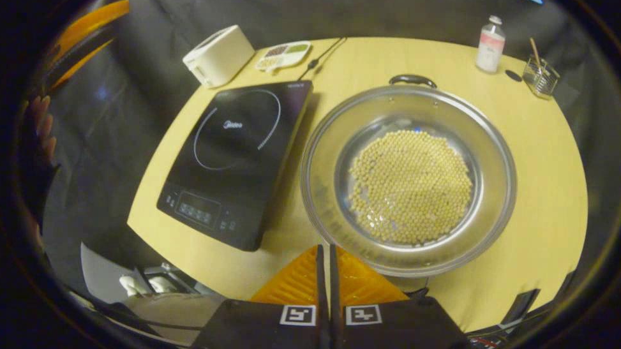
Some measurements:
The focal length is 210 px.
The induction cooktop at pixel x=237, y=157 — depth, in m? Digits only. 0.313
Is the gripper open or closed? The gripper looks closed, with its two fingers almost touching.
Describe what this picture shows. A gripper faces a pale table holding a black cooktop, a wide metal pan with many small yellowish balls in it, a white toaster, a divided dish, a bottle and a small wire holder.
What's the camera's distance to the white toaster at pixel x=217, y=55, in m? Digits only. 0.460
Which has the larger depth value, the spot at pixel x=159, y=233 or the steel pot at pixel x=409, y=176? spot at pixel x=159, y=233
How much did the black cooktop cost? Can't tell from the photo.
